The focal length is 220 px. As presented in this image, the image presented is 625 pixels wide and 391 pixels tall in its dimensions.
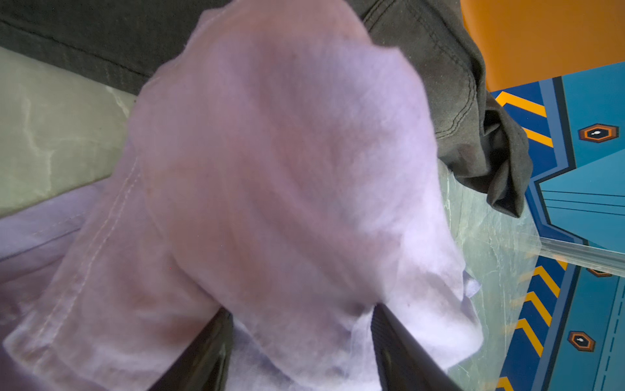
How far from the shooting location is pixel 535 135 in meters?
0.45

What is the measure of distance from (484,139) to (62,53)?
360 millimetres

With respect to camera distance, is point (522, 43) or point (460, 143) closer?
point (460, 143)

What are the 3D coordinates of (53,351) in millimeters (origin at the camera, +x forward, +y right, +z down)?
(95, -110, 65)

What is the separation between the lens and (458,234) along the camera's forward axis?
15.37 inches

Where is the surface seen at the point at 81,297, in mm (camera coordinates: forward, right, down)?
(97, -100, 44)

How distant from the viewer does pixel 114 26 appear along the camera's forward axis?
11.9cm

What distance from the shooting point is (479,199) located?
0.42 metres

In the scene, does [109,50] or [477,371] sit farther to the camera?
[477,371]

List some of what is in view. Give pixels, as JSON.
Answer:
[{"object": "cloth", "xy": [270, 152]}]

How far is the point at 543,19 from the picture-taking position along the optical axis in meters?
0.31

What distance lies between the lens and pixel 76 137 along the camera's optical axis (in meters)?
0.14

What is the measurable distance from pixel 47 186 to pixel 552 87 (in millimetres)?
642

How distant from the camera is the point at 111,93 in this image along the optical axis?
141 millimetres

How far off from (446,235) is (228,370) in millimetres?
119

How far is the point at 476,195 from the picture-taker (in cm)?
41.1

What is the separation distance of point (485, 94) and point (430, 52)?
0.258 feet

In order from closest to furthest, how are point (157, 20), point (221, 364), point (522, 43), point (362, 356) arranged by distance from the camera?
point (221, 364)
point (362, 356)
point (157, 20)
point (522, 43)
